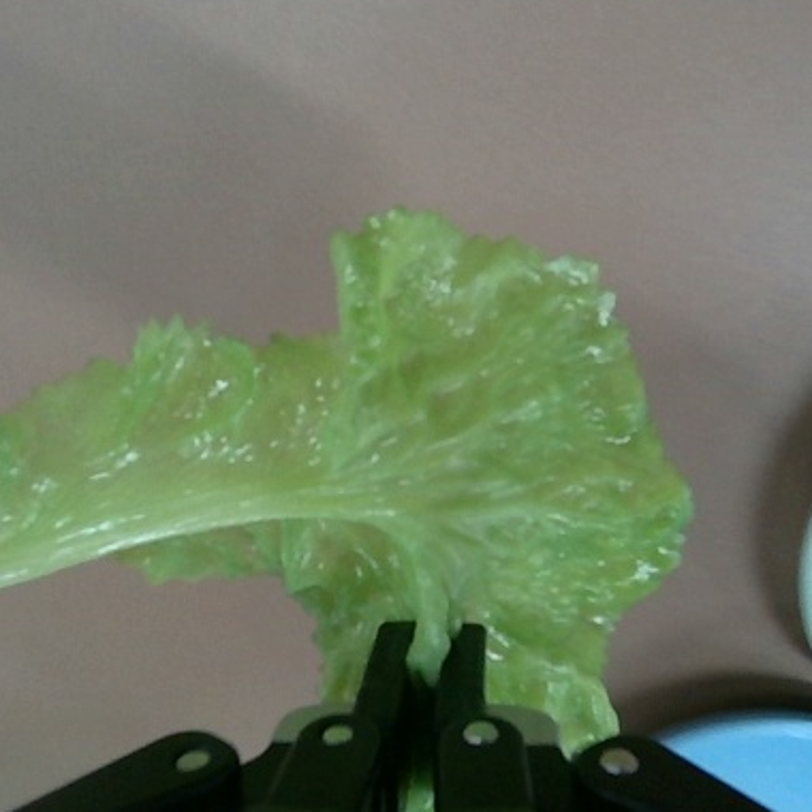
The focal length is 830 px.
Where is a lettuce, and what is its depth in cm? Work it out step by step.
Location: (368, 458)
Opposite edges: (52, 384), (686, 528)
Span in pixels = sqrt((686 - 52)^2 + (528 - 384)^2) = 650 px
True span ≈ 11.7 cm
Depth = focal length * true span / span in pixels = 830 * 11.7 / 650 = 14.9 cm
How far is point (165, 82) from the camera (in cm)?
29.2
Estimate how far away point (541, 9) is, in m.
0.283
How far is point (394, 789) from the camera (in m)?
0.129
